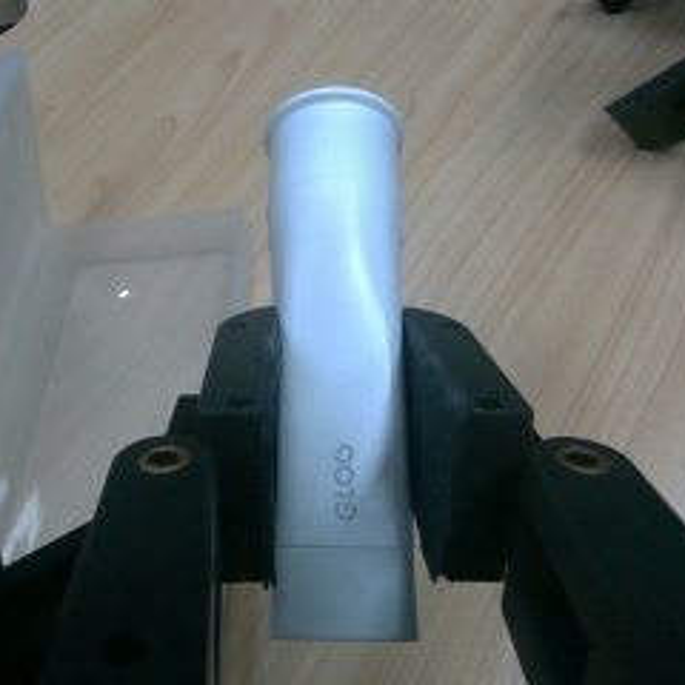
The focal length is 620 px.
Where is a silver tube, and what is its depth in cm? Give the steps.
Location: (338, 355)
Endpoints: (337, 86), (344, 637)
Span in pixels = sqrt((344 - 337)**2 + (637 - 86)**2) = 551 px
True span ~ 8.3 cm
Distance from the camera = focal length * true span / span in pixels = 620 * 8.3 / 551 = 9.3 cm
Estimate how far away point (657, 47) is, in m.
0.24
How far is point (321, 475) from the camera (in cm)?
8.5
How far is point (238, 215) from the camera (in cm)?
20.4
